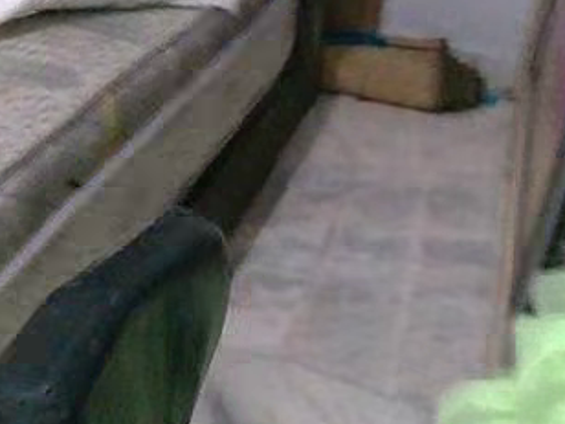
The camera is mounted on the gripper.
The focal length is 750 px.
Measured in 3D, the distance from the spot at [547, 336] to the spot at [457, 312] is 535 millimeters.
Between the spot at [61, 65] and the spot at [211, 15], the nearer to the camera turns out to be the spot at [61, 65].
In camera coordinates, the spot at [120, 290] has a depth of 78 millimeters.
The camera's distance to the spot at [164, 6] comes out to 1049 millimeters.
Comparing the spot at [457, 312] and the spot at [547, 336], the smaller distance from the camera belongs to the spot at [547, 336].
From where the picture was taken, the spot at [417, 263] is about 1260 millimeters away.
